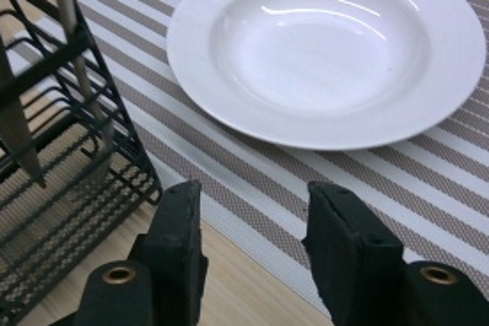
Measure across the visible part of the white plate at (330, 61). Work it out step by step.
True span ≈ 19.7 cm
Opposite edges: (170, 62), (484, 62)
Span in pixels = 484 − 170 = 314 px
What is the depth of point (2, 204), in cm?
16.4
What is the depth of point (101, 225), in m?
0.21
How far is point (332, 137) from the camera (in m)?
0.22
